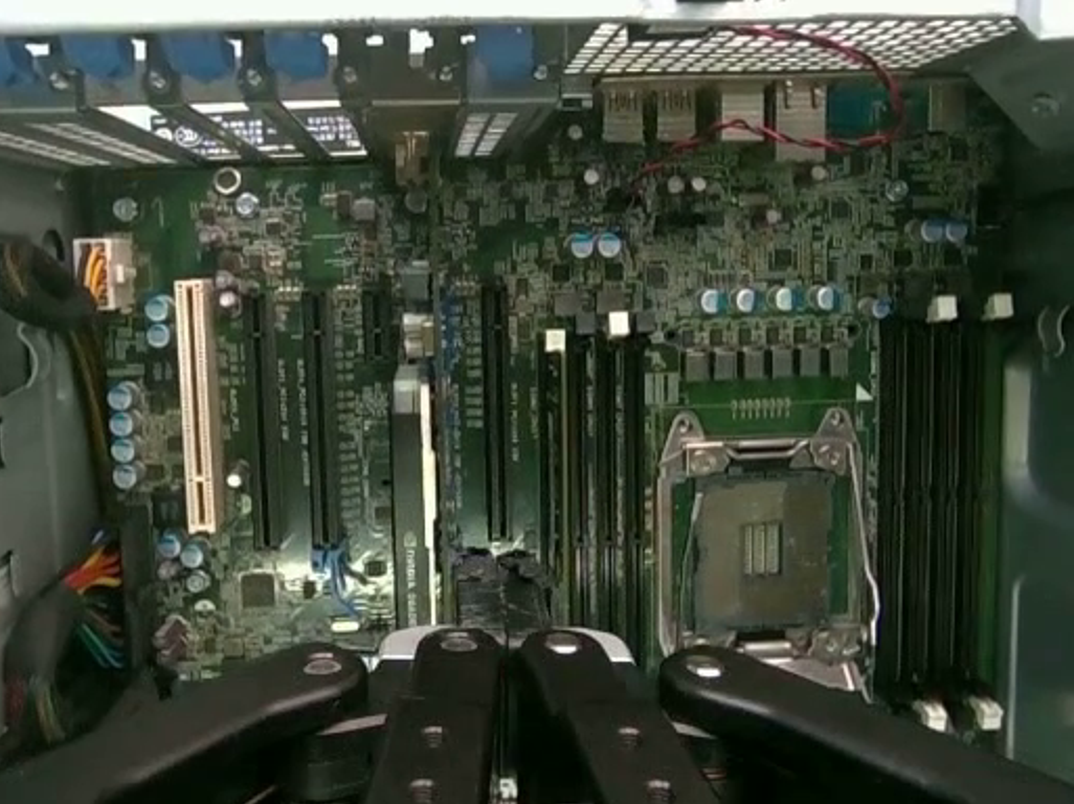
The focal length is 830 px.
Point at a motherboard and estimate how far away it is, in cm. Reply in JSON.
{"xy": [587, 361], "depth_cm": 28.9}
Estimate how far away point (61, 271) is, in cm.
24.9
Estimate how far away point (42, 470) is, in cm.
25.5
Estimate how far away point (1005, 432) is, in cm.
30.0
